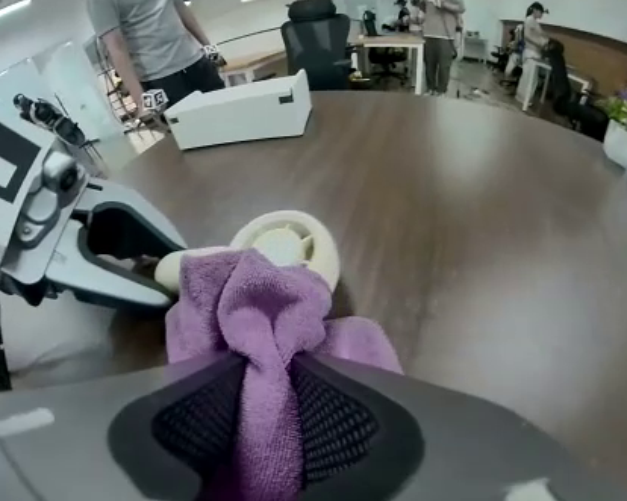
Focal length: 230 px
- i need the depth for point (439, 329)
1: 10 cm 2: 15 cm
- 2
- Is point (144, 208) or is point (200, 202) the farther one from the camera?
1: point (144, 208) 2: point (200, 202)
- 2
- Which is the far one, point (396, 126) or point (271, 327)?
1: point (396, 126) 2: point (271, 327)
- 1
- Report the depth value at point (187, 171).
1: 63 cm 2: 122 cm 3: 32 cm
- 3
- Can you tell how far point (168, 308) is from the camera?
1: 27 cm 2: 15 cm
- 2
